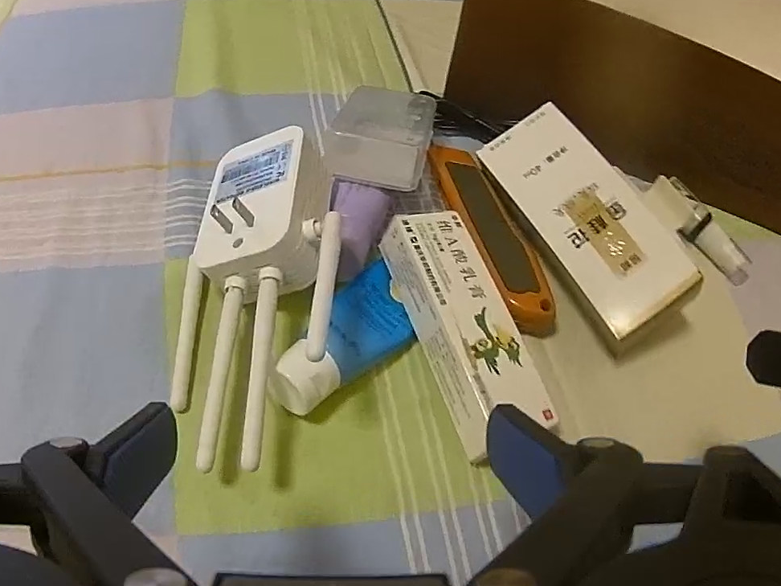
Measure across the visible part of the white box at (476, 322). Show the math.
True size ≈ 4.5 cm
Edges: (423, 346), (507, 309)
Size in the image = √((507 - 423)² + (346 - 309)²) = 92 px
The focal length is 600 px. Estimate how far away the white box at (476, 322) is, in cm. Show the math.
Depth = focal length × true size / size in the image = 600 × 4.5 / 92 = 29.3 cm
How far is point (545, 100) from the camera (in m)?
0.370
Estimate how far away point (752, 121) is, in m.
0.313
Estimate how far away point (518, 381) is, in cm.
26.1
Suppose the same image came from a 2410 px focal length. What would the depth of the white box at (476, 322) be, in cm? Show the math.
Depth = focal length × true size / size in the image = 2410 × 4.5 / 92 = 117.9 cm
